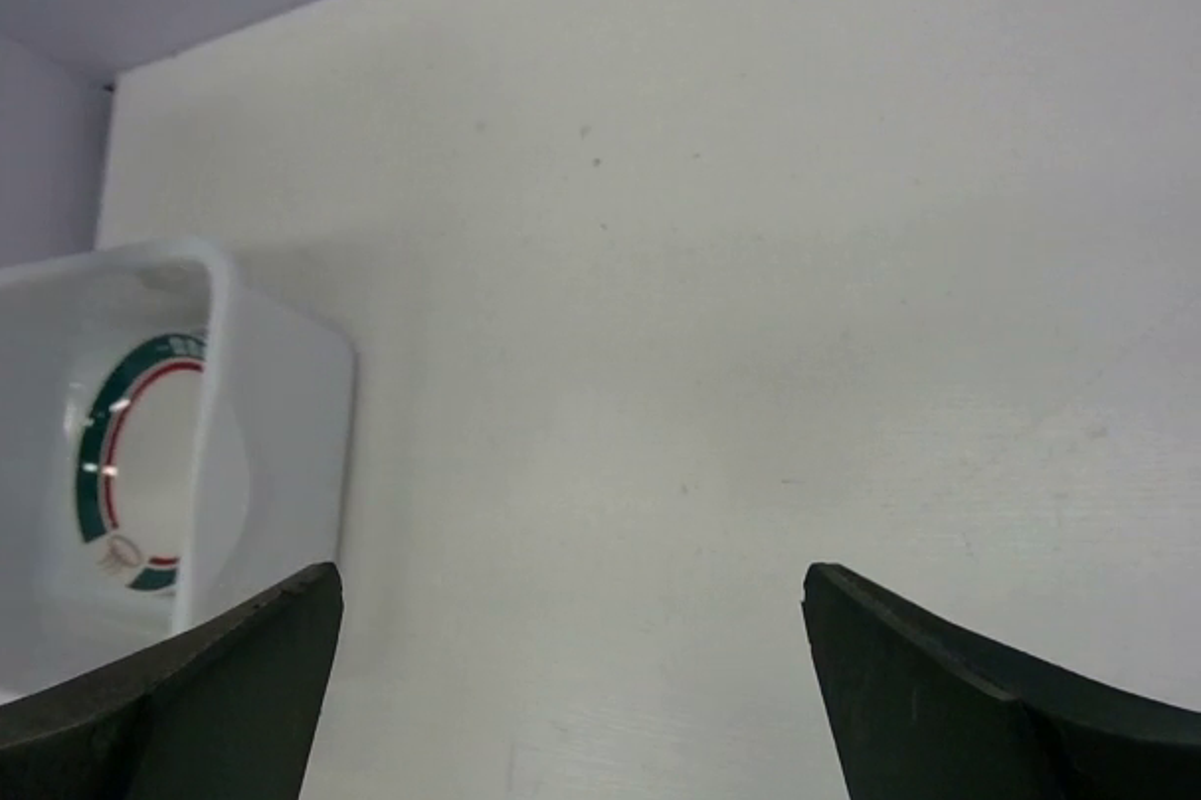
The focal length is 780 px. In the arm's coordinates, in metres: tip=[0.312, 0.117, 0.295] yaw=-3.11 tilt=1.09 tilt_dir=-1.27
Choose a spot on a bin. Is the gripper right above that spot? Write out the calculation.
Bin: pixel (281, 406)
Where the gripper would land: (832, 598)
Error right in the picture ≈ -0.324 m
Error up in the picture ≈ 0.126 m
Picture right, in the arm's axes = (cos(yaw), sin(yaw)) = (cos(-3.11), sin(-3.11)) = (-1.000, -0.032)
Picture up, in the arm's axes = (-sin(yaw), cos(yaw)) = (0.032, -1.000)
Move = error right · picture right + error up · picture up = -0.324 · (-1.000, -0.032) + 0.126 · (0.032, -1.000) = (0.328, -0.116) m
New position = tip + move = (0.312, 0.117) + (0.328, -0.116) = (0.640, 0.001) m
Distance to move = √(0.328² + (-0.116)²) = 0.348 m
Lined up (within 0.02 m)? 0.348 ≥ 0.02, so no
